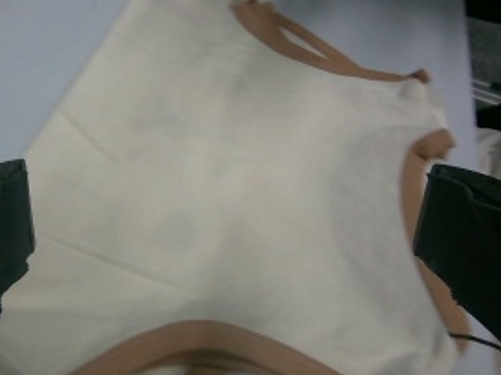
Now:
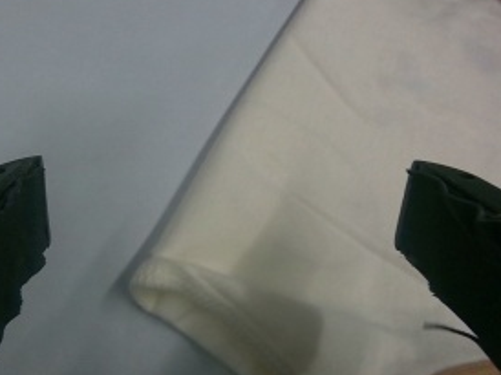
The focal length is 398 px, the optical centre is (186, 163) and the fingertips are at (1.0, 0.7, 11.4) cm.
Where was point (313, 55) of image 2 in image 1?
[74, 119]
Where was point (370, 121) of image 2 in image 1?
[118, 161]
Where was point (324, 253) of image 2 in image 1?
[64, 272]
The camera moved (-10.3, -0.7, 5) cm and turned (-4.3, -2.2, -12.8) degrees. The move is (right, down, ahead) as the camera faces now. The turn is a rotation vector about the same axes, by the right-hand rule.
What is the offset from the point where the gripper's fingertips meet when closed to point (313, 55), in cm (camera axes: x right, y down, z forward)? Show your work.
In image 1: (74, 119)
Lens distortion: small
Without the rotation = (74, 119) rotated by (4.3, 2.2, 12.8) degrees = (105, 67)
Disparity in x = 105 - 313 = -208 px
Pixels from centre = 105 - 186 = -81 px
Depth = (focal length * move right - pixels from centre * move ahead) / disparity = (398 * (-10.3) - (-81) * 5) / (-208) = (-4099.4 - (-405)) / (-208) = -3694.4 / (-208) = 17.8 cm
Right of the camera = (x - centre x) * depth / focal length = (313 - 186) * 17.8 / 398 = 5.7 cm
Down from the camera = (y - centre y) * depth / focal length = (55 - 163) * 17.8 / 398 = -4.8 cm
Offset = (right, down, depth) - fingertips = (5.7, -4.8, 17.8) - (1.0, 0.7, 11.4) = (4.7, -5.5, 6.4) cm
Between the fingers? no
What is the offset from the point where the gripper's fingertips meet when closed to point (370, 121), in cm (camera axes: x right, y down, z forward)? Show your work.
In image 1: (118, 161)
Lens distortion: small
Without the rotation = (118, 161) rotated by (4.3, 2.2, 12.8) degrees = (139, 118)
Disparity in x = 139 - 370 = -231 px
Pixels from centre = 139 - 186 = -47 px
Depth = (focal length * move right - pixels from centre * move ahead) / disparity = (398 * (-10.3) - (-47) * 5) / (-231) = (-4099.4 - (-235)) / (-231) = -3864.4 / (-231) = 16.7 cm
Right of the camera = (x - centre x) * depth / focal length = (370 - 186) * 16.7 / 398 = 7.7 cm
Down from the camera = (y - centre y) * depth / focal length = (121 - 163) * 16.7 / 398 = -1.8 cm
Offset = (right, down, depth) - fingertips = (7.7, -1.8, 16.7) - (1.0, 0.7, 11.4) = (6.7, -2.5, 5.3) cm
Between the fingers? no
